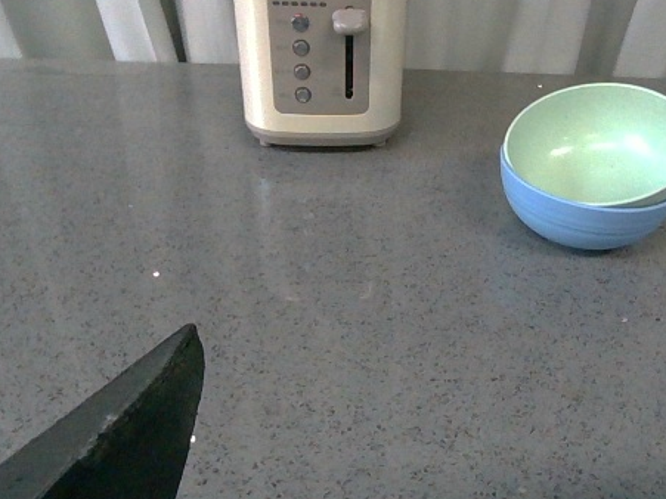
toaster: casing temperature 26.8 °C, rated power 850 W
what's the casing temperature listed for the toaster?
The toaster's casing temperature is listed as 26.8 °C.
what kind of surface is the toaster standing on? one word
Countertop
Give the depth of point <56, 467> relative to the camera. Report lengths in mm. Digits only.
71
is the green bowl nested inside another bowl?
Yes, the green bowl is sitting inside a blue one.
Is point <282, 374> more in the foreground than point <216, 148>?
Yep
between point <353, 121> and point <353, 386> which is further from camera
point <353, 121>
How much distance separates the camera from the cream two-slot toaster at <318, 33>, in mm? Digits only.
483
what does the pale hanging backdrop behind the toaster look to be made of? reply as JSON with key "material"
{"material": "fabric"}
